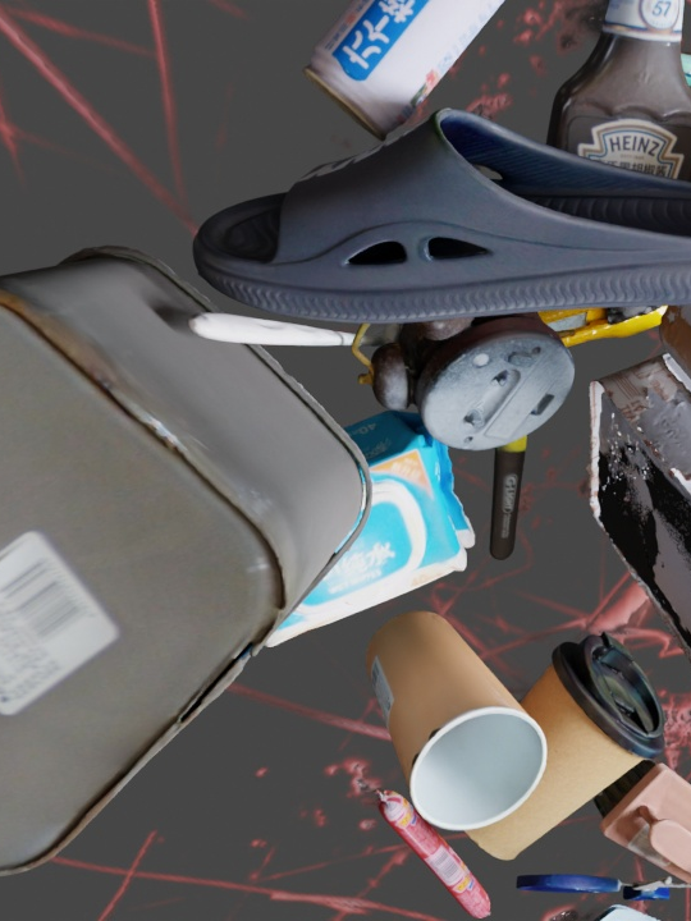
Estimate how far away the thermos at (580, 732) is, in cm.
75.3
